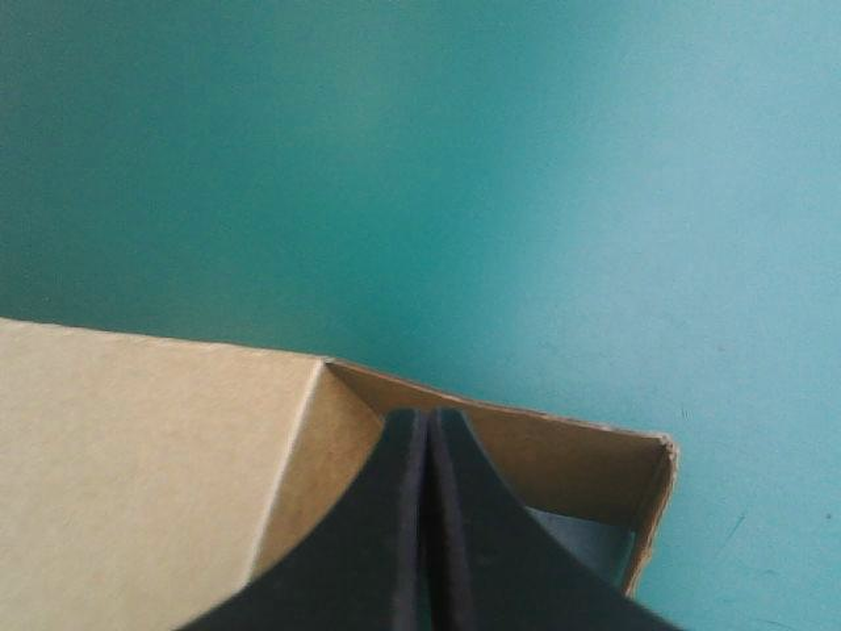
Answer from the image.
> How far away from the fingertips is the box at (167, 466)? Use a full sentence.
Distance from the claw tips to the box is estimated at 9.7 centimeters.
